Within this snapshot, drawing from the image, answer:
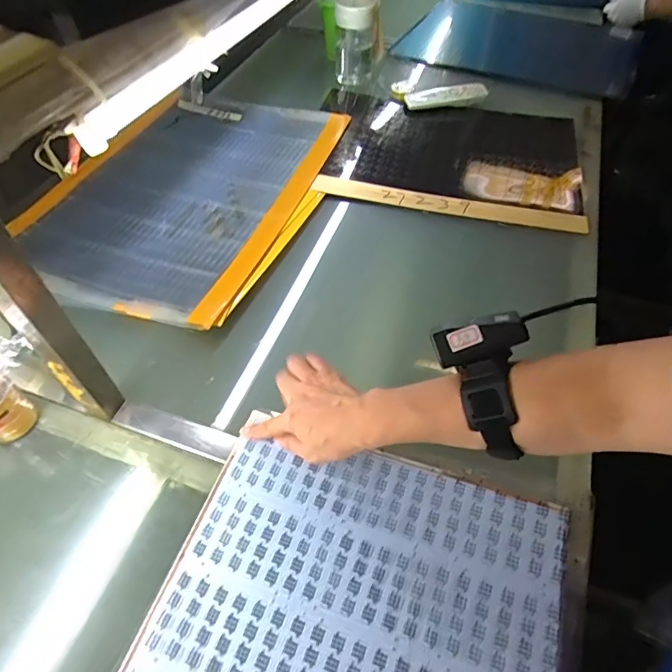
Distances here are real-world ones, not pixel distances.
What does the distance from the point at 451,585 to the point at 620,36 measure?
62.71 inches

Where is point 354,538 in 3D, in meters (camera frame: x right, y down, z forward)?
(0.017, 0.189, 0.444)

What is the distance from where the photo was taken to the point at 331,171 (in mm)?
826

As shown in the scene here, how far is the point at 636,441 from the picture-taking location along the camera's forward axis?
1.035ft

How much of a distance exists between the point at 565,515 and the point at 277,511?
0.26 meters

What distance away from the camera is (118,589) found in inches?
16.55

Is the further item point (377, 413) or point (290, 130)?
point (290, 130)

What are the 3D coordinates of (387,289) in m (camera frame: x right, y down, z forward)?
(0.088, -0.079, 0.802)

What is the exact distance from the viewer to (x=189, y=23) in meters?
0.47

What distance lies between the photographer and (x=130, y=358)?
1.958 ft

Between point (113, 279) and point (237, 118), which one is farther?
point (237, 118)

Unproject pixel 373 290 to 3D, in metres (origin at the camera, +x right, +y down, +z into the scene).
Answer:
(0.064, -0.078, 0.808)

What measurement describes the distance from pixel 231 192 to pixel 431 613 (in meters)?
0.65

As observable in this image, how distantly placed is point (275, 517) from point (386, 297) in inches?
17.74

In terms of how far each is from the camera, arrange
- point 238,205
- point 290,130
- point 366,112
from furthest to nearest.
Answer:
point 366,112 → point 290,130 → point 238,205

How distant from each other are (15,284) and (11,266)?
1.5 cm

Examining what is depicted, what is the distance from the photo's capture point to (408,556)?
0.43m

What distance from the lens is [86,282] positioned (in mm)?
646

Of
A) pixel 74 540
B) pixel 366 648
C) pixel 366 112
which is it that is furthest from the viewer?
pixel 366 112

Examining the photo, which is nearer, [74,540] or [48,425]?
[74,540]

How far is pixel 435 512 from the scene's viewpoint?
43.9cm

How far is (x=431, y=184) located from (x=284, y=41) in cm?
61.4

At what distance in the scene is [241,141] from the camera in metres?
0.88
